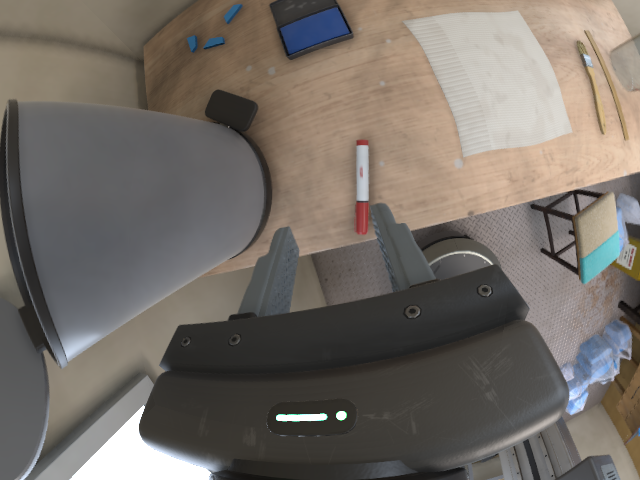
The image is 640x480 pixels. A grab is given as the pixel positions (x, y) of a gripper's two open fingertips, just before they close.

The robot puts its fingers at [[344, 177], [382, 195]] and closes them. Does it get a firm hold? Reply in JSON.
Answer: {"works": true}

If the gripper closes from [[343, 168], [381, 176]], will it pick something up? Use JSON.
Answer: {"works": true}

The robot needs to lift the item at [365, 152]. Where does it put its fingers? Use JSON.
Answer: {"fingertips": [[350, 186], [375, 186]]}

